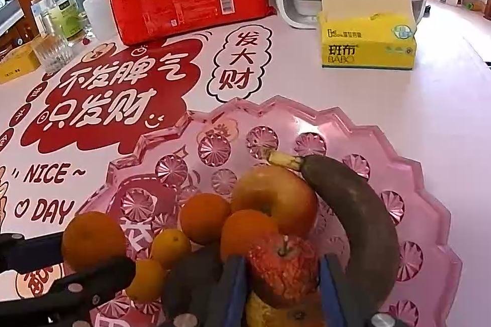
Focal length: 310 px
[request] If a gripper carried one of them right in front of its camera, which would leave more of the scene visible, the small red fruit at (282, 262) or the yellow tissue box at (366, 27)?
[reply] the small red fruit
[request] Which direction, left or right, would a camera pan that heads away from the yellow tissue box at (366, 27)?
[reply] left
